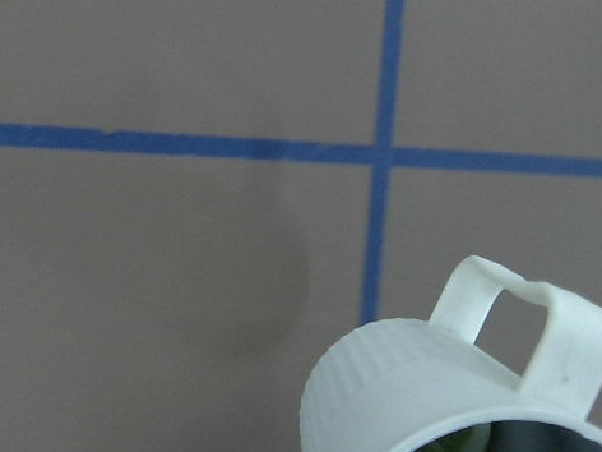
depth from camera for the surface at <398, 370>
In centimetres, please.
16.9

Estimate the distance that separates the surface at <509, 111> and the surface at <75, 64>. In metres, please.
0.211

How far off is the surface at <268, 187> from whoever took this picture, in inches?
11.0

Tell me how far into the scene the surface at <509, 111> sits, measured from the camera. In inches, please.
12.1

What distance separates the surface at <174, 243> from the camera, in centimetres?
27.1

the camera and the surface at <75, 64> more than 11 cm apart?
yes

